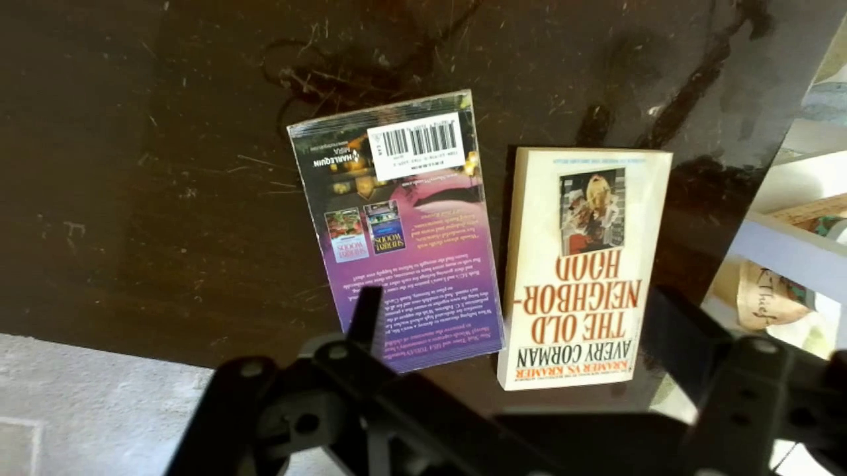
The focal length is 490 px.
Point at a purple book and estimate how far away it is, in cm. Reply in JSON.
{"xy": [423, 238], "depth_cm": 30.5}
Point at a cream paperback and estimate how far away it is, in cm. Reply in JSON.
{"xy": [589, 277], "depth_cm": 34.1}
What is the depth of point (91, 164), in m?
0.283
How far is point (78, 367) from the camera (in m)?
1.039
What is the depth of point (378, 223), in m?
0.297
